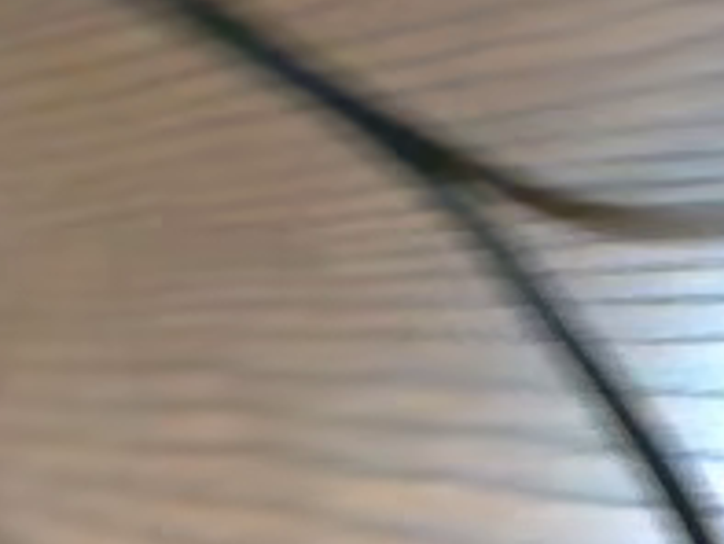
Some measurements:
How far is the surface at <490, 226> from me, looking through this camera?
17 centimeters
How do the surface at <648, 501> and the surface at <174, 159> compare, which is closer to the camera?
The surface at <648, 501>
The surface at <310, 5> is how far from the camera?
18 centimeters
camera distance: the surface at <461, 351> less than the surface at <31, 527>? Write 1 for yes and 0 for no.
1
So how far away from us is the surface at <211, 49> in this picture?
19 centimeters
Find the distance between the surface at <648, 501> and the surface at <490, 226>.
5 centimeters
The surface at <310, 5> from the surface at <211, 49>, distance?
2 centimeters
